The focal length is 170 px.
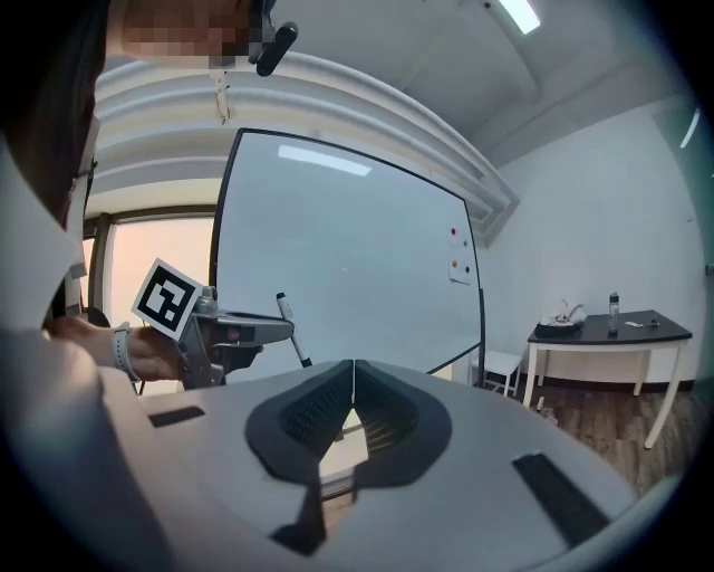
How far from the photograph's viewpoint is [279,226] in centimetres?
41.4

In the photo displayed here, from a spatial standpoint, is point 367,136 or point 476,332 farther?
point 476,332

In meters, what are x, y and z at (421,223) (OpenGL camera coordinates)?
(0.269, 0.244, -0.675)

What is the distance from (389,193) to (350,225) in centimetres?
24.1

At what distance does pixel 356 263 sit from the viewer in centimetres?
51.0

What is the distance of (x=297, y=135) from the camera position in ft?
1.49

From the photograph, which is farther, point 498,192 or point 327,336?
point 498,192

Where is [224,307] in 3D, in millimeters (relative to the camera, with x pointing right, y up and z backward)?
(-313, -62, -334)

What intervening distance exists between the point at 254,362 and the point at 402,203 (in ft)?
2.38

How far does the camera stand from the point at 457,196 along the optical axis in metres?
0.88

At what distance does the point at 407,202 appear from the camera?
2.141ft

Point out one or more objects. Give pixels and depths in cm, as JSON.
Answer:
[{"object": "whiteboard", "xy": [358, 251], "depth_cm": 51.8}, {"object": "marker", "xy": [283, 308], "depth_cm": 23.3}]

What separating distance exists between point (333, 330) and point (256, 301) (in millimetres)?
215

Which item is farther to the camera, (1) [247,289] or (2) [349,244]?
(2) [349,244]

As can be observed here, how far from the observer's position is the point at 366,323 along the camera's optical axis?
1.657 feet

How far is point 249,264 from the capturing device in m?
0.37

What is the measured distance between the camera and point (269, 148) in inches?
16.13

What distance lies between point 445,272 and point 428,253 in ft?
0.44
